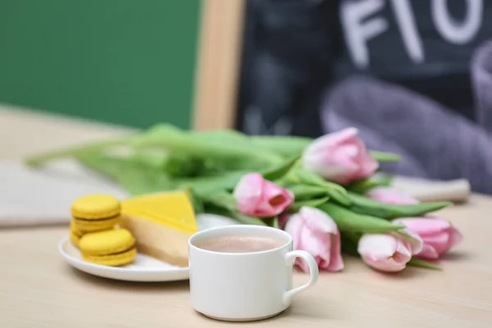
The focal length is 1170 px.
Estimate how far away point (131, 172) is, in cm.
130.5
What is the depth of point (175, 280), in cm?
97.1
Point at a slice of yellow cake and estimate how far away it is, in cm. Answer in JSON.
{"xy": [161, 225], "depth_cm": 99.8}
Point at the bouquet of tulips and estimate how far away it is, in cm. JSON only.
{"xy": [282, 190], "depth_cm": 100.2}
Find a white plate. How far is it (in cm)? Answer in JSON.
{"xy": [140, 261], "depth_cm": 100.5}
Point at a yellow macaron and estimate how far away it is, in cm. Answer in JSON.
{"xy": [108, 248], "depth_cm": 97.0}
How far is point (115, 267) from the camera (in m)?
0.96
